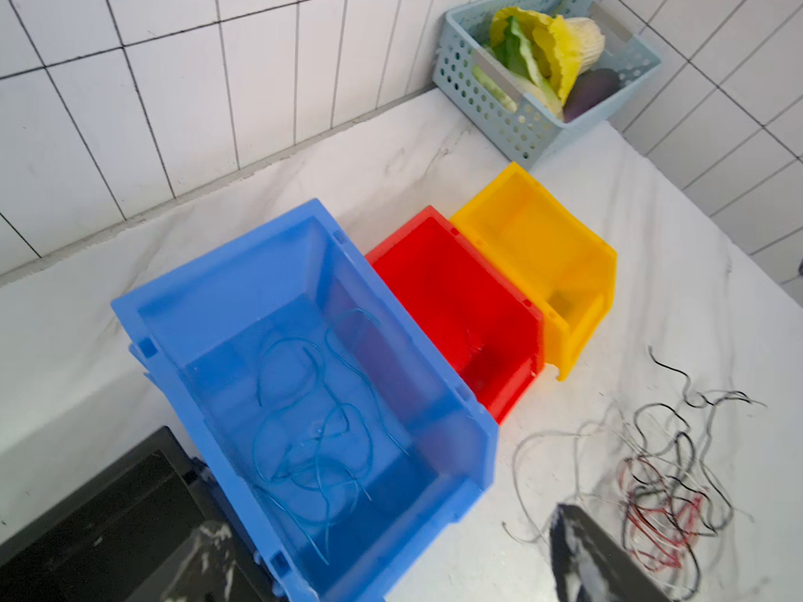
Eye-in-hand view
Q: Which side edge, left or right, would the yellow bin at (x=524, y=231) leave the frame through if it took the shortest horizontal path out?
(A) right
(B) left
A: (A)
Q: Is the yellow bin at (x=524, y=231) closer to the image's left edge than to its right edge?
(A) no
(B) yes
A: (A)
